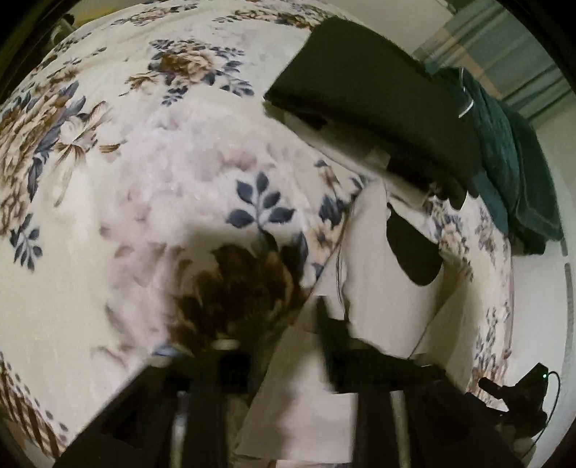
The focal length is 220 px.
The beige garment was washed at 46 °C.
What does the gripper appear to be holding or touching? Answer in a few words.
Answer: The light beige garment
Of the floral blanket at pixel <142, 215> and the black folded garment at pixel <367, 96>, which sits deeper in the scene?
Answer: The black folded garment
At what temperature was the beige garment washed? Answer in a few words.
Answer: 46 °C
Q: distance between the black folded garment at pixel <367, 96> and the beige garment at pixel <382, 288>? Use m.
Answer: Roughly 0.233 m
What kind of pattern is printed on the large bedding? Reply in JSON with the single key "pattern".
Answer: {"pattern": "floral"}
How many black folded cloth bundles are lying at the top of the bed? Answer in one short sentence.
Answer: There is one black folded bundle.
